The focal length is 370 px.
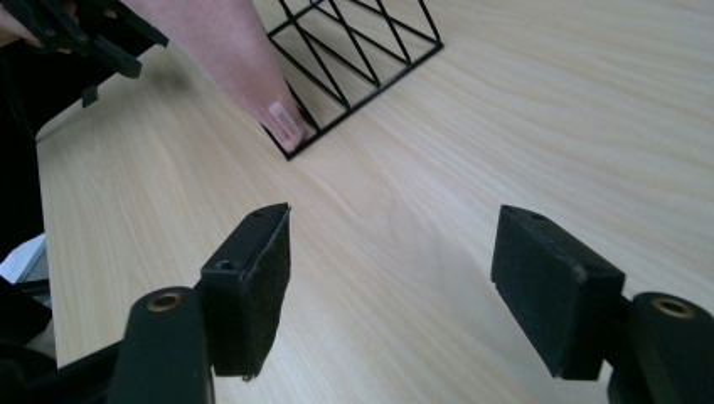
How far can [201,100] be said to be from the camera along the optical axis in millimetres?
385

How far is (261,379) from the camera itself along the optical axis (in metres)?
0.206

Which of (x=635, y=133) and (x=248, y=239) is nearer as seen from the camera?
(x=248, y=239)

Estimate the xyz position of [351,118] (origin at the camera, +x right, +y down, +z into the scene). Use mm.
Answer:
(-4, -67, 293)

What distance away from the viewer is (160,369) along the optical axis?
2.06 inches

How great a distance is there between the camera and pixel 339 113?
30.1cm

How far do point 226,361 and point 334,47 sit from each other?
33.7cm

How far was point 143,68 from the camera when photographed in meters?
0.481

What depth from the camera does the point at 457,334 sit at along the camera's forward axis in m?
0.184

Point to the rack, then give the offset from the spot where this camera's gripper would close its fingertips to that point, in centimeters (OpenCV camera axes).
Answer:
(362,51), offset (-0.3, -14.5, 22.4)

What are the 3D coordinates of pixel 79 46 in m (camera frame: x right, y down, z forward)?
(-0.251, -0.142, 0.330)

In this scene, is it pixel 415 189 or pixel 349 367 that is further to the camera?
pixel 415 189

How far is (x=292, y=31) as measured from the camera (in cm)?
40.0

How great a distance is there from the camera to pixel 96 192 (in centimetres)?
36.1

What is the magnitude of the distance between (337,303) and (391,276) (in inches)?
1.39

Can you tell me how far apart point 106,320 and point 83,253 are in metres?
0.085

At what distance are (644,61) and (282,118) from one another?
0.244 meters

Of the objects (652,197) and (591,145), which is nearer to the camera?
(652,197)
